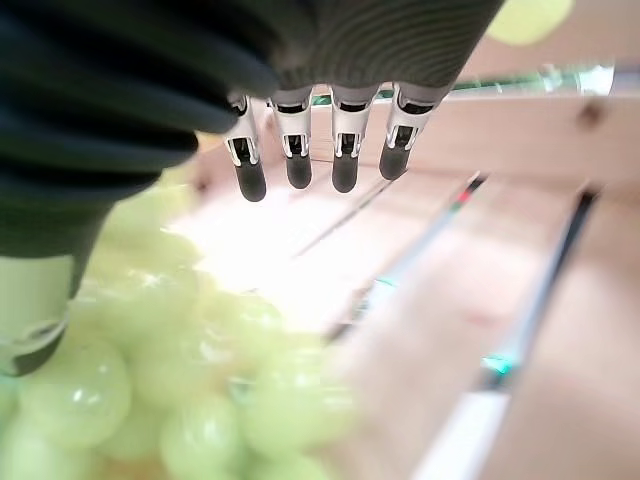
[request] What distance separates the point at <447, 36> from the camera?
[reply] Roughly 0.062 m.
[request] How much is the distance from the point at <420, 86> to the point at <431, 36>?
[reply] Roughly 0.019 m.
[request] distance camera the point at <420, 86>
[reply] Roughly 0.080 m.
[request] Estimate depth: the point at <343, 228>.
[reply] Roughly 0.298 m.
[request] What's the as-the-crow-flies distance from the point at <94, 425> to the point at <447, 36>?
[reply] Roughly 0.118 m.
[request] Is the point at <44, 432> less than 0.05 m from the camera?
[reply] Nope.
